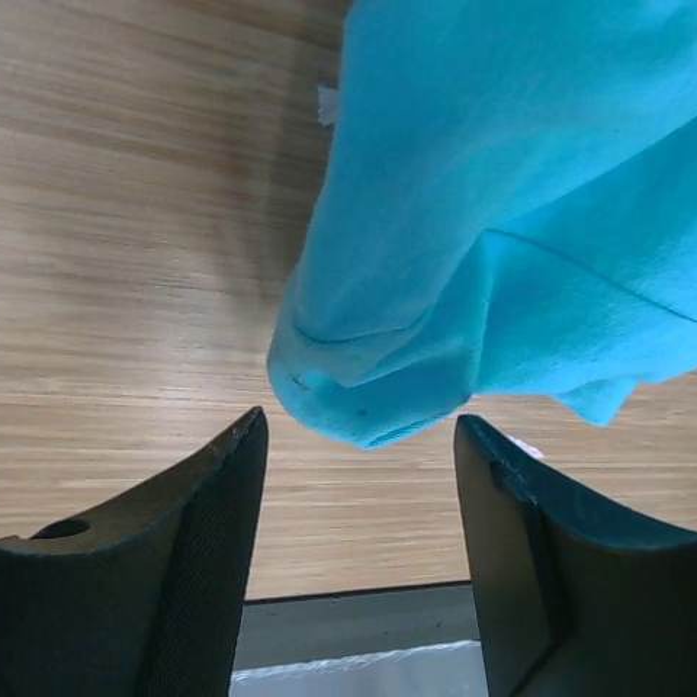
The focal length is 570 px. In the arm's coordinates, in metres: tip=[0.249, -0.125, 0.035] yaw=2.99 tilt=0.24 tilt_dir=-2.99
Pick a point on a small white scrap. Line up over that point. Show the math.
Small white scrap: at (328, 95)
Spot straight below the gripper: (345, 353)
Offset right in the image ≈ -0.001 m
Offset up in the image ≈ 0.076 m
Image right, in the arm's axes = (cos(yaw), sin(yaw)) = (cos(2.99), sin(2.99)) = (-0.989, 0.151)
Image up, in the arm's axes = (-sin(yaw), cos(yaw)) = (-0.151, -0.989)
Move = offset right × image right + offset up × image up = -0.001 × (-0.989, 0.151) + 0.076 × (-0.151, -0.989) = (-0.010, -0.075) m
Goal = tip + move = (0.249, -0.125) + (-0.010, -0.075) = (0.239, -0.200) m
Length of the move = √((-0.010)² + (-0.075)²) = 0.076 m
Lined up before moving (within 0.02 m)? 0.076 ≥ 0.02, so no
